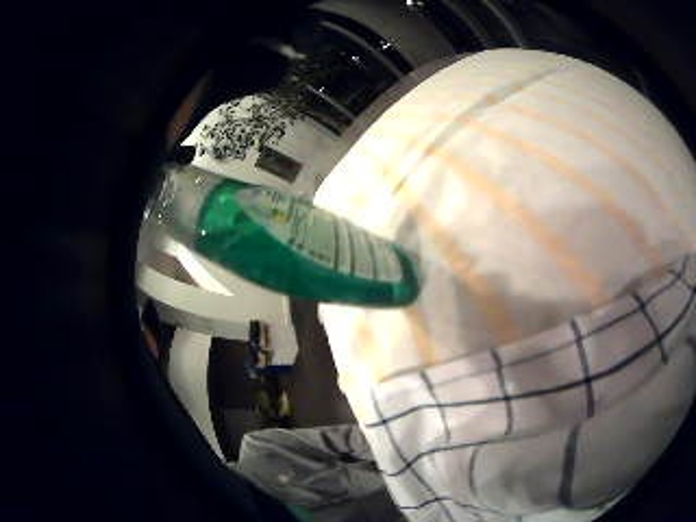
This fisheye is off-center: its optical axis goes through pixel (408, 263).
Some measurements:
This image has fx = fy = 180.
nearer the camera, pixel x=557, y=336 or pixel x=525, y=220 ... Pixel x=557, y=336.
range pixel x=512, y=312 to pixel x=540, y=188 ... 3 inches.
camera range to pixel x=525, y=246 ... 4 inches.
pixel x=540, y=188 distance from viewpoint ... 4 inches.
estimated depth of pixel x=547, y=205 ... 4 inches.
